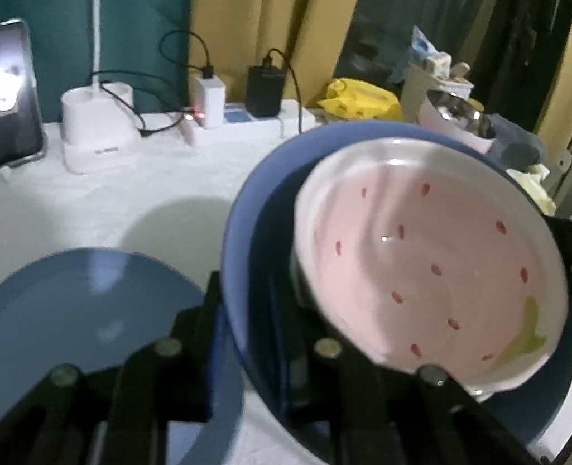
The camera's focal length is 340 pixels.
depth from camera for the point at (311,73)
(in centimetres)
49.4 cm
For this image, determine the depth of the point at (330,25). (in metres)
0.435 m
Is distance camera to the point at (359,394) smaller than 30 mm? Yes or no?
No
